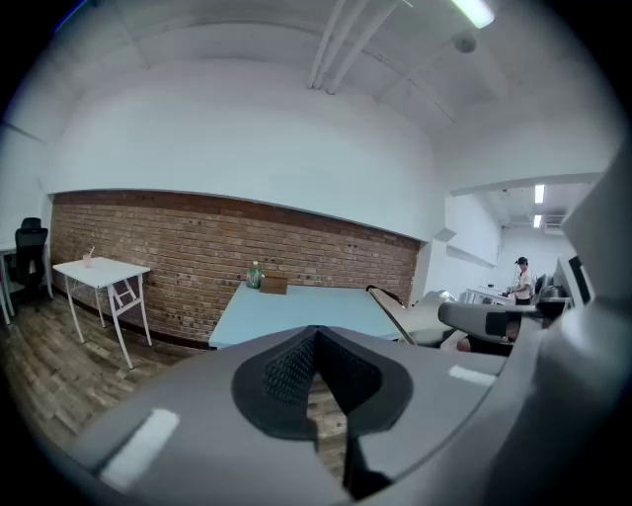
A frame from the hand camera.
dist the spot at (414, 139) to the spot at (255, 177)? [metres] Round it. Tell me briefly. About 2.0m, straight-line.
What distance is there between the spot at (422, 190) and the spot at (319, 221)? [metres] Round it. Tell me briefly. roughly 1.4m
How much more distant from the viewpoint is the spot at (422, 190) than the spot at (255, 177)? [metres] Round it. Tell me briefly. Something like 0.5m.
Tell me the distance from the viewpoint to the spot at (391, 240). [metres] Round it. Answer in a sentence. The spot at (391, 240) sits about 1.6m away.
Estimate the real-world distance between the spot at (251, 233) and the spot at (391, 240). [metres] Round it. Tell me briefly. Straight line: 1.5m.
